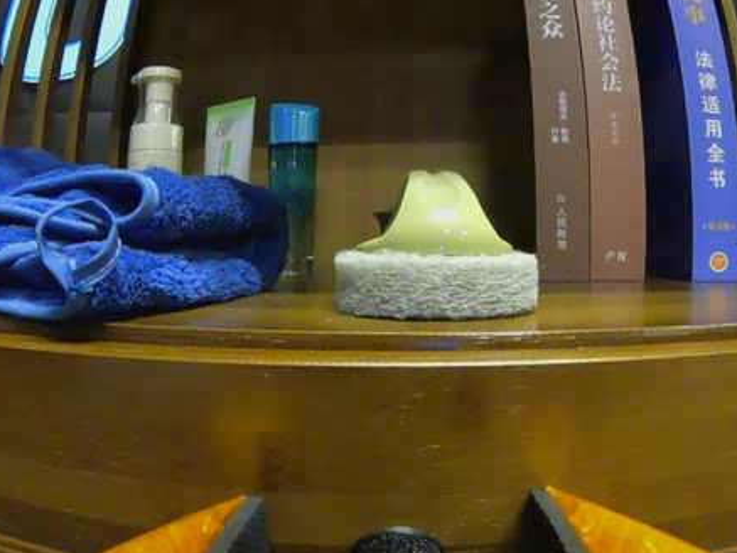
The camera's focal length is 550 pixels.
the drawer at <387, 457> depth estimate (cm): 13
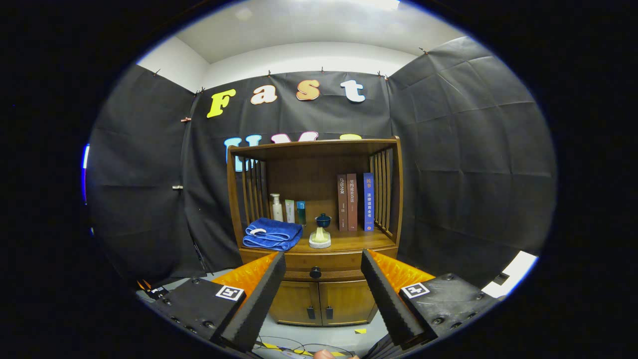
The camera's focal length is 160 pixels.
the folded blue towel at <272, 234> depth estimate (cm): 51
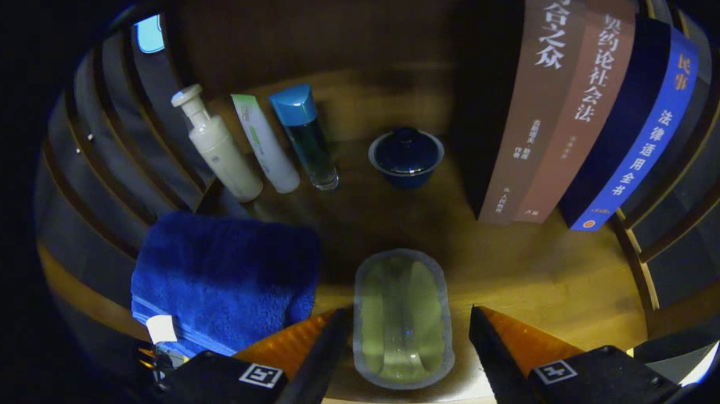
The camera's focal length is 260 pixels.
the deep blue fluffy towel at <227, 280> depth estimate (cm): 17
